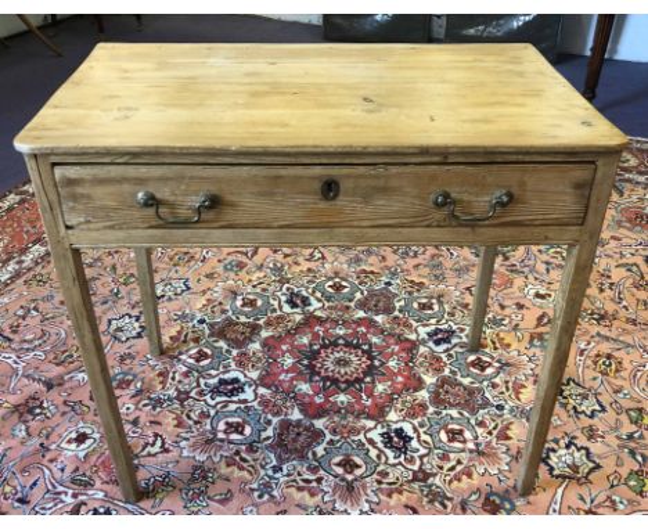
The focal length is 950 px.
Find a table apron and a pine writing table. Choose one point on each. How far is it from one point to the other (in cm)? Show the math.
Table apron: at (328, 234), depth ≈ 140.8 cm
Pine writing table: at (319, 169), depth ≈ 134.9 cm
Offset across the image ≈ 9.1 cm
Depth offset = 140.8 - 134.9 = 5.9 cm
Distance = √(offset across the image² + depth offset²) = √(9.1² + 5.9²) = 10.8 cm
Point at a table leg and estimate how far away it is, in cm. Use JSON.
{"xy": [565, 320], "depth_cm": 147.8}
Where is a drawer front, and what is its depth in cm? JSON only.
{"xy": [320, 197], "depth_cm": 137.3}
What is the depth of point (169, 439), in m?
1.77
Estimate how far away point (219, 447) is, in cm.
174.9
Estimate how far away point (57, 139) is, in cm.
133.4
